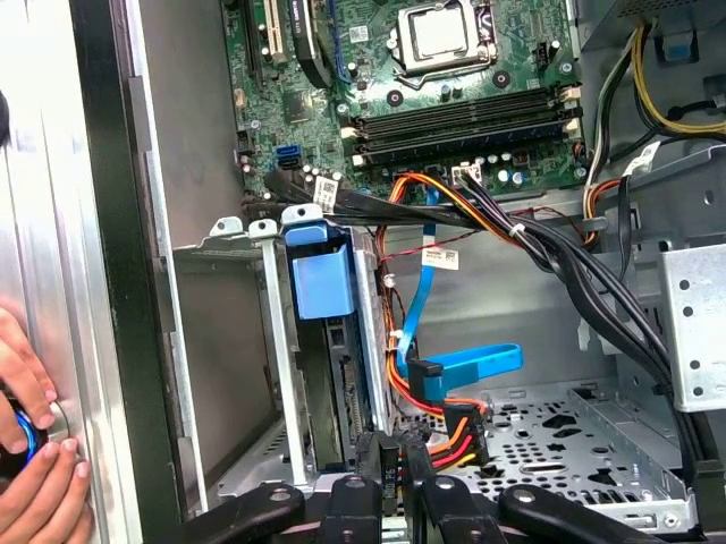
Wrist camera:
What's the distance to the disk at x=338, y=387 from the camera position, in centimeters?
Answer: About 19.3 cm.
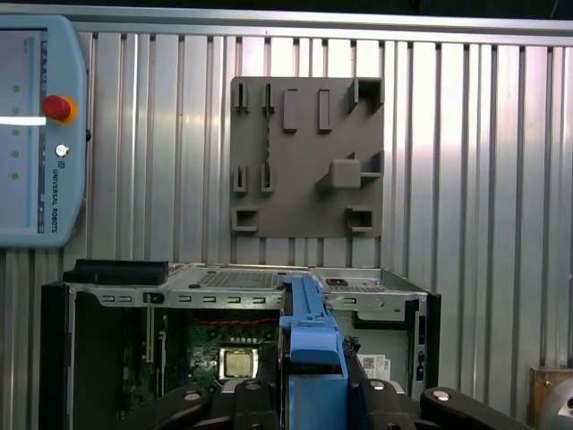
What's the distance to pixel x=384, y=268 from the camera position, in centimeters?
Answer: About 48.9 cm.
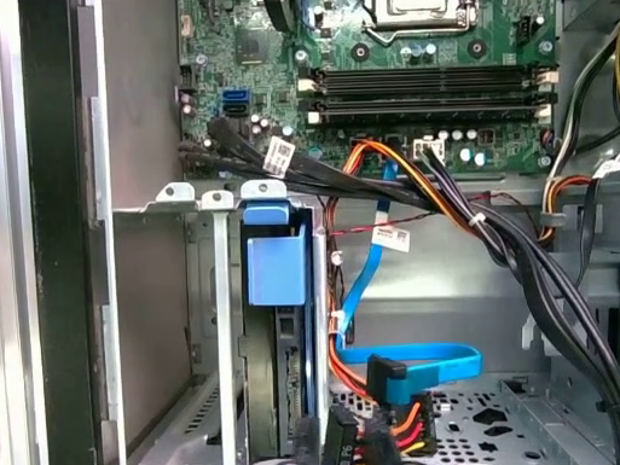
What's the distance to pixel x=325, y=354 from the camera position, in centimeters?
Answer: About 19.6 cm.
